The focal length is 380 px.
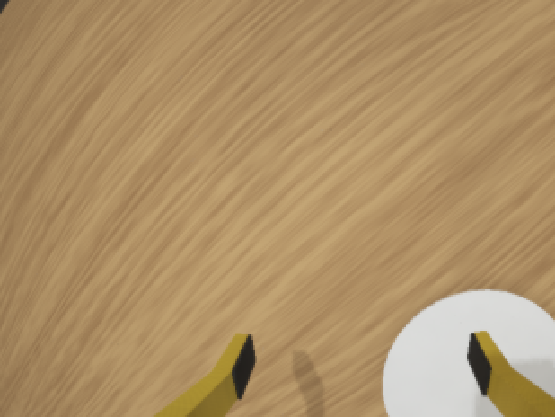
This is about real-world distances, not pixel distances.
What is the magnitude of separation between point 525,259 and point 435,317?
55 millimetres

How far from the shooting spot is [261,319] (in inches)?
8.34

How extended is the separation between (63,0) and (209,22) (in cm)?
20.4

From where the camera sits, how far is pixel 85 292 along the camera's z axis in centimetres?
26.8

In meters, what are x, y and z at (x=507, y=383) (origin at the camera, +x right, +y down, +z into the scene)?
(0.076, 0.060, 0.104)

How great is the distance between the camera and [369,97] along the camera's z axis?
19.4 cm

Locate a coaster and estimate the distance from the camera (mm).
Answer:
[446, 385], 169 mm

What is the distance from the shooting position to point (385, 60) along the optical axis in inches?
7.56

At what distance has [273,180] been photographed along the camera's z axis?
8.34 inches

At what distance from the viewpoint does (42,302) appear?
292 millimetres

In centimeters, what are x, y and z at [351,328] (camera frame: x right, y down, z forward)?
(3.7, 6.3, 19.3)

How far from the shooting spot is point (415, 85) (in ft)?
0.608

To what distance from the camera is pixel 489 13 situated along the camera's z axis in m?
0.171

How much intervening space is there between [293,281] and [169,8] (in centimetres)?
21.1
